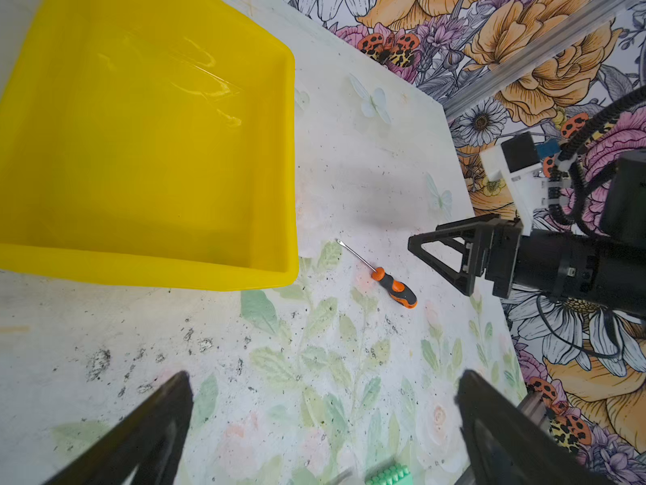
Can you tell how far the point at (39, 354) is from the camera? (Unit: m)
0.179 metres

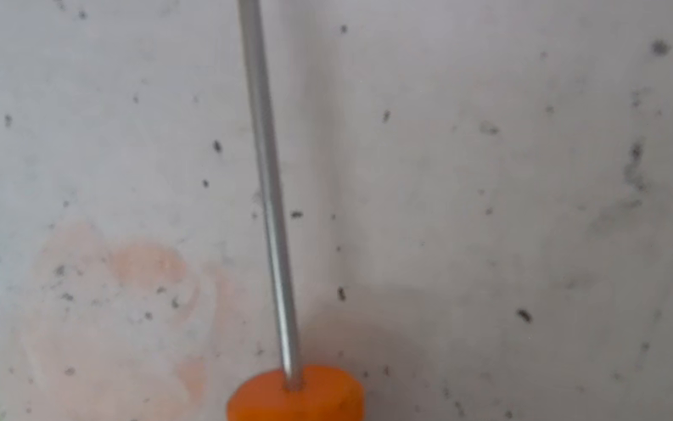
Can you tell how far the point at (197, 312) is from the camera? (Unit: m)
0.092 metres

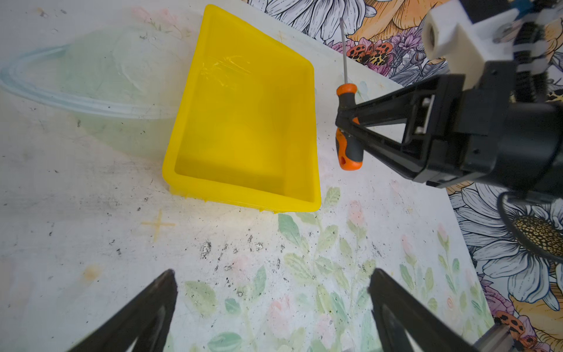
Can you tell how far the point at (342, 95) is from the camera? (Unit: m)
0.203 metres

